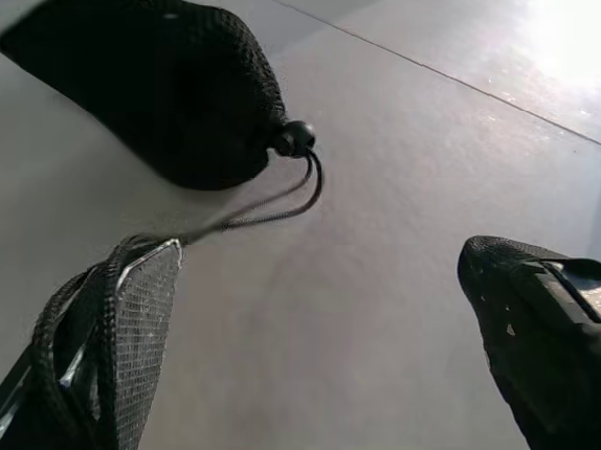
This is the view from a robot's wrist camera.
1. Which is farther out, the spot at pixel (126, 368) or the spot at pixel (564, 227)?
The spot at pixel (564, 227)
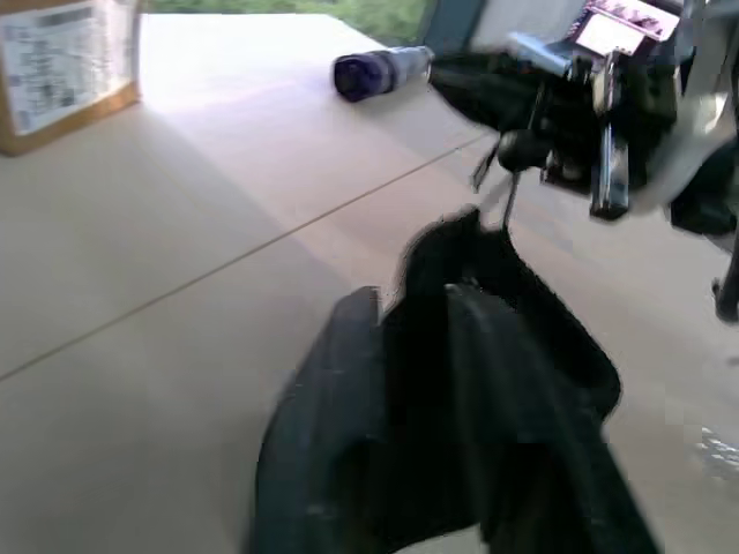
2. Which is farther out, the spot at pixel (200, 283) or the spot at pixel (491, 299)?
The spot at pixel (200, 283)
